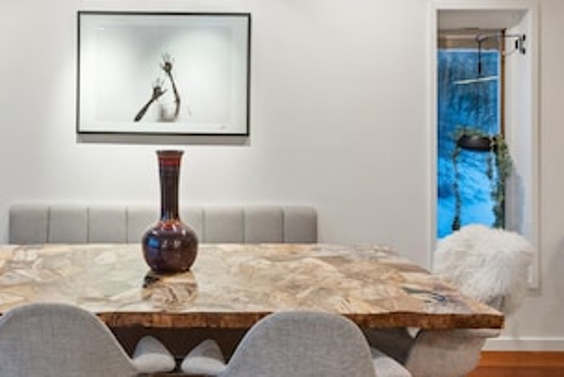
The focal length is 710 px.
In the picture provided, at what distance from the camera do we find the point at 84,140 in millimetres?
4031

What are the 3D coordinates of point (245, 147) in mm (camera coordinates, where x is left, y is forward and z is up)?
(218, 4183, 237)

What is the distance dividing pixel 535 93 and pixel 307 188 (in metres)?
1.41

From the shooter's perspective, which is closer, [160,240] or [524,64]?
[160,240]

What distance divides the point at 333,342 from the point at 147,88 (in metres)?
2.59

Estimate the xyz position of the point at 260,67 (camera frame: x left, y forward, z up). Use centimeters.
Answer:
(13, 419, 70)

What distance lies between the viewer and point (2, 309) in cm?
198

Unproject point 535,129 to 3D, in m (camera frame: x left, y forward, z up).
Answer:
(-1.43, 4.41, 0.34)

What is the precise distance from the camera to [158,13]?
407 cm

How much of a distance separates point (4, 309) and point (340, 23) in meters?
2.86

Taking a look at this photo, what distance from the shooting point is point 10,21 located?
3.95m

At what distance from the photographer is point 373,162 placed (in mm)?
4317

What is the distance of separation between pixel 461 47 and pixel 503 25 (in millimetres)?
266

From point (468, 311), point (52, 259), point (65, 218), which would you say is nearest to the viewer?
point (468, 311)

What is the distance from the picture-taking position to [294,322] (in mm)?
1833

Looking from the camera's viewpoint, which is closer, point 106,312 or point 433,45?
point 106,312

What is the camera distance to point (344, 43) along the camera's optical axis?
427cm

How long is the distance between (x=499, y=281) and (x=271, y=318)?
1257 mm

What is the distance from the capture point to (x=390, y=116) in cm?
432

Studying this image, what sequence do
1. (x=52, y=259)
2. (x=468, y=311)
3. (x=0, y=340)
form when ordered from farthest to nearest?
(x=52, y=259), (x=468, y=311), (x=0, y=340)

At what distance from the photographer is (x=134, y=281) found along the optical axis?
2.44 m

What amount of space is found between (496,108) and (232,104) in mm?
1648

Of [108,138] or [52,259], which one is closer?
[52,259]
